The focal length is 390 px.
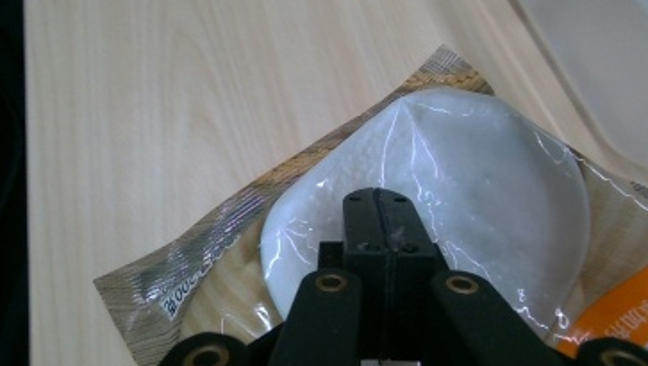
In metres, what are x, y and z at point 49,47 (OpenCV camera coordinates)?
(-0.118, -0.058, 0.170)

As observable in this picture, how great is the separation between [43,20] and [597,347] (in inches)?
8.84

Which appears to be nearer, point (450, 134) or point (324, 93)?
point (450, 134)

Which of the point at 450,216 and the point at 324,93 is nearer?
the point at 450,216

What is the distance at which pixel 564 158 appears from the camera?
11.5 centimetres

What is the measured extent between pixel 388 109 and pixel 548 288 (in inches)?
2.86

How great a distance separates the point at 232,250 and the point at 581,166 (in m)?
0.117

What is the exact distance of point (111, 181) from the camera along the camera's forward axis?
0.147m

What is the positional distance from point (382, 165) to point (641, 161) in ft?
0.320

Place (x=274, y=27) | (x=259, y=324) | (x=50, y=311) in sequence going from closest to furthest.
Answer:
(x=259, y=324)
(x=50, y=311)
(x=274, y=27)

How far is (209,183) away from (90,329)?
0.203 ft

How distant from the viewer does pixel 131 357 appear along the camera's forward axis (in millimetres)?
116

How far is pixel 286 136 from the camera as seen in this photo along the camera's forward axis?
14.9 centimetres

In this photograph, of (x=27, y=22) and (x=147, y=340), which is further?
(x=27, y=22)

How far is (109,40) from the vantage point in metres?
0.170

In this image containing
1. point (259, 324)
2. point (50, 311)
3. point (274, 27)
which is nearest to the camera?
point (259, 324)

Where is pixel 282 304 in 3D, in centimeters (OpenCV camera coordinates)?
(-1.1, 3.3, 10.5)

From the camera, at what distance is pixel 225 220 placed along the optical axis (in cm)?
12.5

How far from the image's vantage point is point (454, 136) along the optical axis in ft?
0.400

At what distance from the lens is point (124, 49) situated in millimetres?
168

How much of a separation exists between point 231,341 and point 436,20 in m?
0.154

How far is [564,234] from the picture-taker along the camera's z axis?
11.3cm

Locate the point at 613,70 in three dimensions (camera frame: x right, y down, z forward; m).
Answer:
(0.115, -0.045, 0.151)
